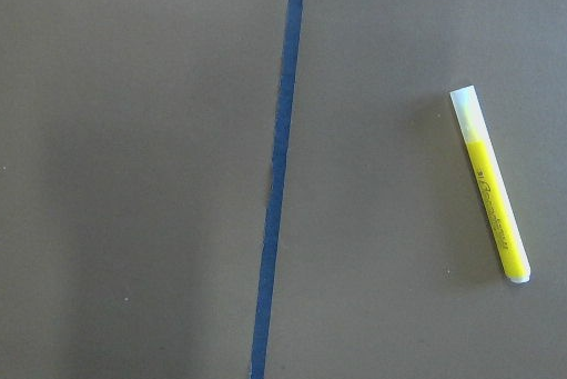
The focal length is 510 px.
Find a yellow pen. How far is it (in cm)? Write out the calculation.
Location: (486, 169)
Edges: (461, 89), (521, 282)
Size in the image = sqrt((521 - 461)^2 + (282 - 89)^2) = 202 px
True size ≈ 13.1 cm
Depth = focal length * true size / size in the image = 510 * 13.1 / 202 = 33.1 cm
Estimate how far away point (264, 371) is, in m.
0.345
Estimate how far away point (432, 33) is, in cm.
33.9
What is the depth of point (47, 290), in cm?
34.6
